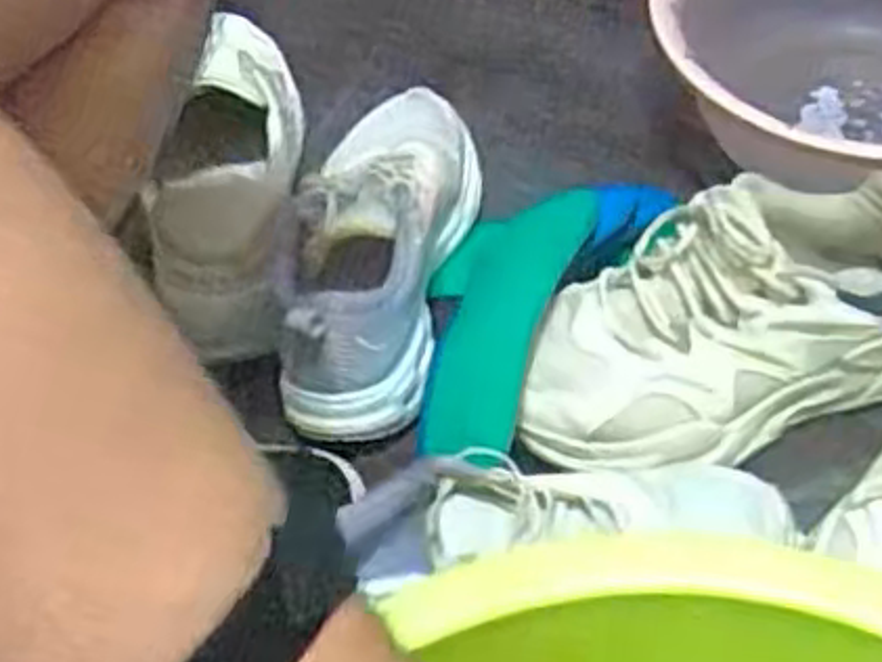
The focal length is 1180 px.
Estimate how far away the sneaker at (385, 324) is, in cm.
70.4
